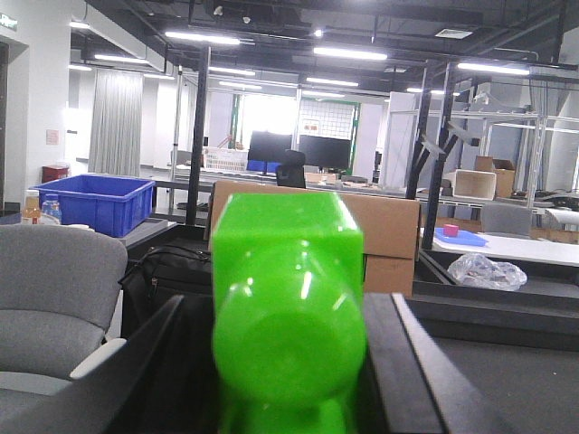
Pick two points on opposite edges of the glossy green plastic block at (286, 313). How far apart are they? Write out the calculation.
Real span ≈ 2.6 cm
Edges: (216, 315), (361, 312)
Apparent span = sqrt((361 - 216)^2 + (315 - 312)^2) = 145 px
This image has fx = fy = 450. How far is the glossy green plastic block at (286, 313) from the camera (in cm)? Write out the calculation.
Depth = focal length * real span / apparent span = 450 * 2.6 / 145 = 8.1 cm
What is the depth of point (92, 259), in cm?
123.7
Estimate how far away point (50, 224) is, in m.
1.30
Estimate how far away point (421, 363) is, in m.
0.08
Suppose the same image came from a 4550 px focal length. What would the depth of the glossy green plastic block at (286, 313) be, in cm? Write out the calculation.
Depth = focal length * real span / apparent span = 4550 * 2.6 / 145 = 81.6 cm
